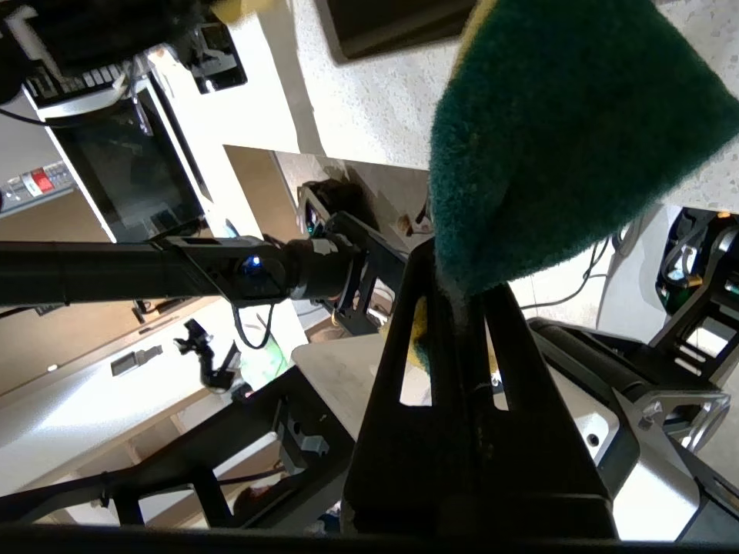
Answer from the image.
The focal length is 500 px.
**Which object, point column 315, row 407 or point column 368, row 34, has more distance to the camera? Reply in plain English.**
Of point column 315, row 407 and point column 368, row 34, the more distant from the viewpoint is point column 368, row 34.

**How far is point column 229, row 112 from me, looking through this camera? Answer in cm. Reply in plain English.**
Seen from the camera, point column 229, row 112 lies at a depth of 89.9 centimetres.

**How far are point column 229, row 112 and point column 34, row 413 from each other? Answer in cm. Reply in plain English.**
Taking depth into account, point column 229, row 112 and point column 34, row 413 are 287.9 centimetres apart.

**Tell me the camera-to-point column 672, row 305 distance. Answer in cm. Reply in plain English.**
The distance from the camera to point column 672, row 305 is 98.6 centimetres.

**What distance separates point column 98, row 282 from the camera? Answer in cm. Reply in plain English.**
The distance between the lens and point column 98, row 282 is 52.7 centimetres.

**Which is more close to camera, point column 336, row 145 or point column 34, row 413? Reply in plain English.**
Comparing point column 336, row 145 and point column 34, row 413, the smaller distance from the camera belongs to point column 336, row 145.

